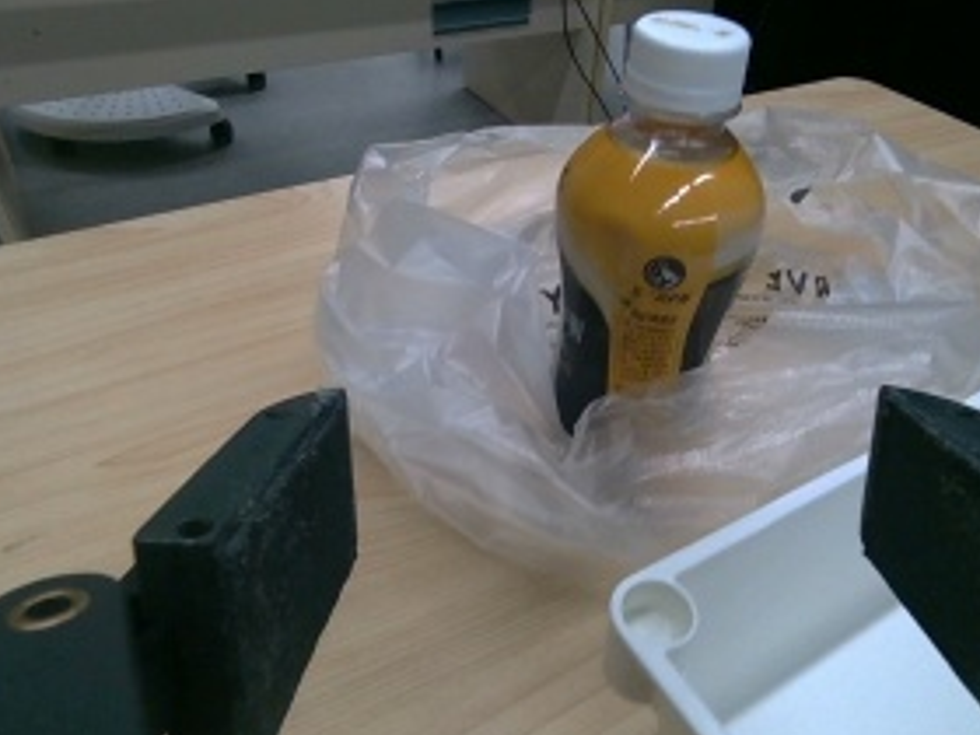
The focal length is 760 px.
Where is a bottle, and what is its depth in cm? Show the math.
Pixel: (663, 218)
Edges: (557, 220), (760, 224)
Span in the image = √((760 - 557)² + (224 - 220)²) = 203 px
Actual span ≈ 5.5 cm
Distance = focal length · actual span / span in the image = 760 · 5.5 / 203 = 20.6 cm
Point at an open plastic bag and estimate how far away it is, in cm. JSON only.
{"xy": [491, 355], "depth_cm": 23.8}
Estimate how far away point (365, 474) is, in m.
0.292
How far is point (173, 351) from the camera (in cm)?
33.7
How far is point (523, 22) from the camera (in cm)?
151.7
